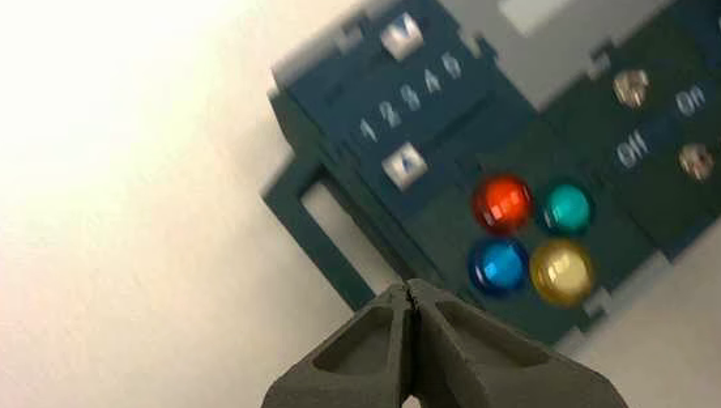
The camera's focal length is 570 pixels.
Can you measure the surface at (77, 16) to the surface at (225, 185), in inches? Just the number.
6.5

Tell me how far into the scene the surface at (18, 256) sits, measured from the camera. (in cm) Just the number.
37.5

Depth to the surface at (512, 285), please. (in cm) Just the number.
28.6

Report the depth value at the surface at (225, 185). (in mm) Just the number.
387

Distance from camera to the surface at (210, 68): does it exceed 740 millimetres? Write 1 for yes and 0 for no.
0

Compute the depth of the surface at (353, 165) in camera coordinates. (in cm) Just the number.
30.2

